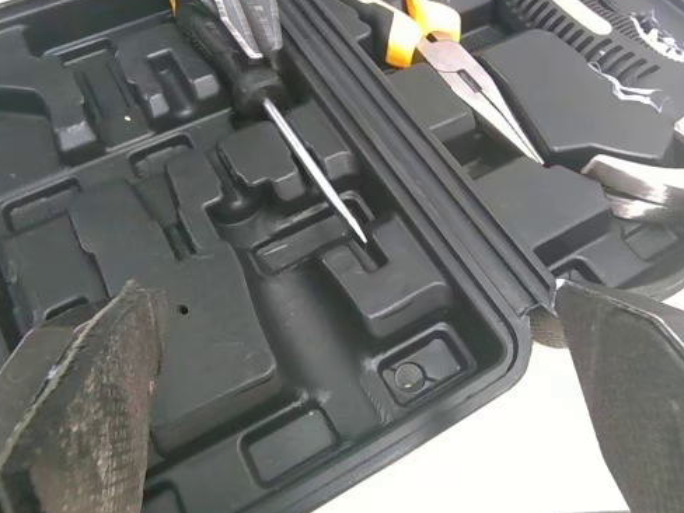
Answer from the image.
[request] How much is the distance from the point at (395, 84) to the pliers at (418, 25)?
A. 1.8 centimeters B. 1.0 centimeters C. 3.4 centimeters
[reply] C. 3.4 centimeters
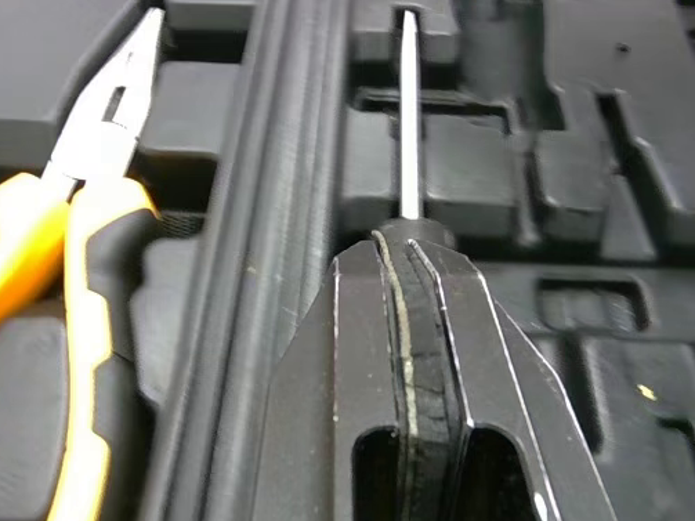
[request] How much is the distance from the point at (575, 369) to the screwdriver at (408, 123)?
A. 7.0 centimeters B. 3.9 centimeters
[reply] A. 7.0 centimeters
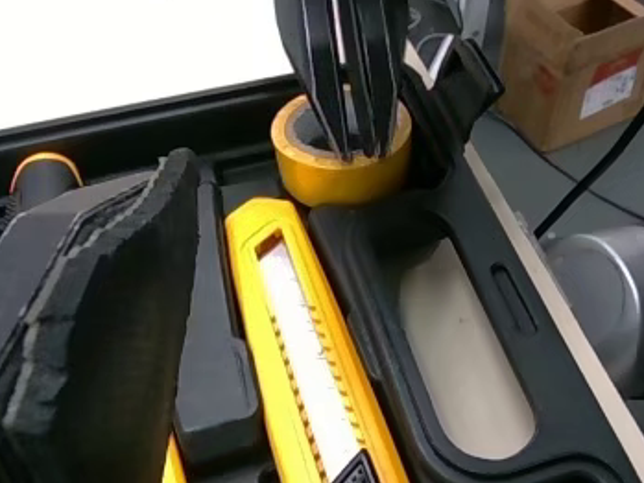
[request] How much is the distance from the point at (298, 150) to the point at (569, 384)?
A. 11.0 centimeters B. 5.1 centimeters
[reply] A. 11.0 centimeters
